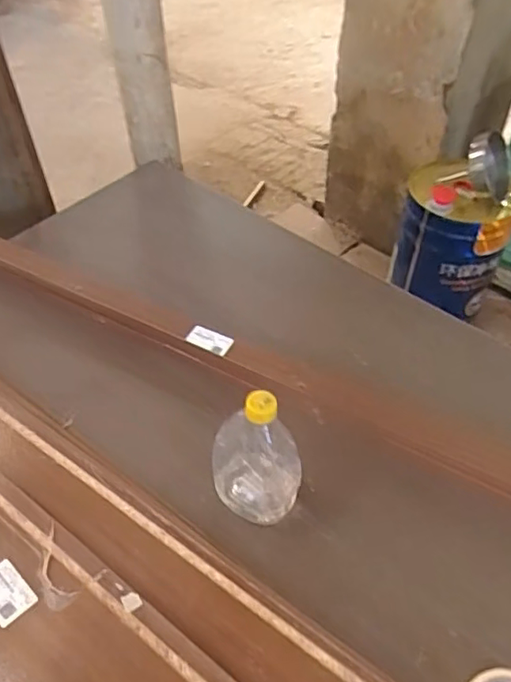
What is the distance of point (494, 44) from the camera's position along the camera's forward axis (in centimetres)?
160.6

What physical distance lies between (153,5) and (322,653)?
106.0 centimetres

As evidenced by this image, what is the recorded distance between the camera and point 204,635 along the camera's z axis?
540mm

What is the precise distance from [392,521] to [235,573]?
217 mm

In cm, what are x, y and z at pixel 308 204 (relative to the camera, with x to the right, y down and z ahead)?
(18.7, -47.6, 217.2)

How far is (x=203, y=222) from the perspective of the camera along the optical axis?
1.06m

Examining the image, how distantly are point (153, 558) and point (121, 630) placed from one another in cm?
8.4

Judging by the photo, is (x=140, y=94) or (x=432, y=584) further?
(x=140, y=94)

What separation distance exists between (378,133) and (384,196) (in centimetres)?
18.4

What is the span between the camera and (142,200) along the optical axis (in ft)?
3.70

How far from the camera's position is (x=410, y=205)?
1464mm

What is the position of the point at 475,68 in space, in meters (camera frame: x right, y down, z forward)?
(0.542, -0.663, 1.557)

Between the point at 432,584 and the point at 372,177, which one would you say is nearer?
the point at 432,584

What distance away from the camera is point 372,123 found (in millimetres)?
1726

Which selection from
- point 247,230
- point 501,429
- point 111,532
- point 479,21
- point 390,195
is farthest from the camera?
point 390,195

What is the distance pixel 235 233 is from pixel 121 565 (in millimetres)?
634

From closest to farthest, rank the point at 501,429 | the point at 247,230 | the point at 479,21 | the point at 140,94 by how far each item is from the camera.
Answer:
the point at 501,429 < the point at 247,230 < the point at 140,94 < the point at 479,21

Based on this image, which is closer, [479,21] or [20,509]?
[20,509]

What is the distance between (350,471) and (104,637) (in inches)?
13.86

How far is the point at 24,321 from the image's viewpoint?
88.7 cm

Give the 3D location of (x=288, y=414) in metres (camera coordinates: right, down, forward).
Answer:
(0.042, 0.096, 0.748)

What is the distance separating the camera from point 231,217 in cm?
106.0

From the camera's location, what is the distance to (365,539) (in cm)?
67.9
